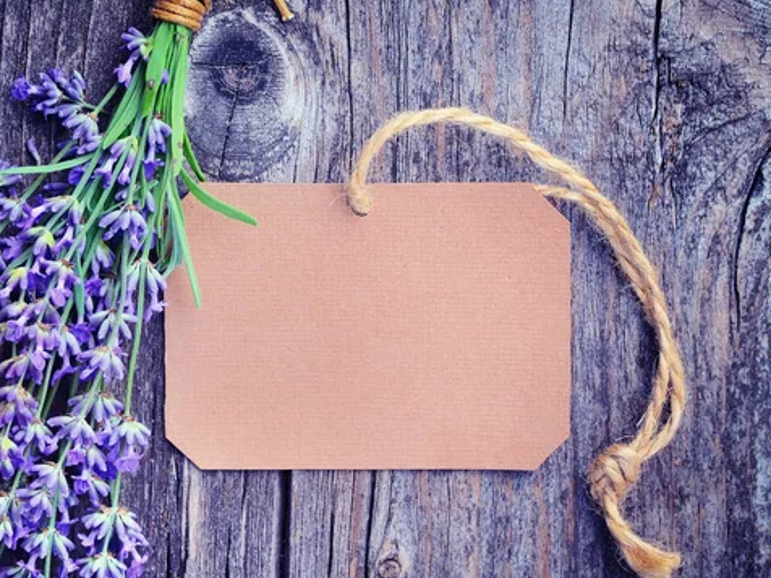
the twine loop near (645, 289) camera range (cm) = 26.2
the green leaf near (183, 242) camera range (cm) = 24.4
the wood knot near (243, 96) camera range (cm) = 26.2
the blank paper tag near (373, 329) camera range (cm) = 26.0
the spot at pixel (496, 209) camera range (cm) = 26.1
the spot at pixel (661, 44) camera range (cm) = 26.4
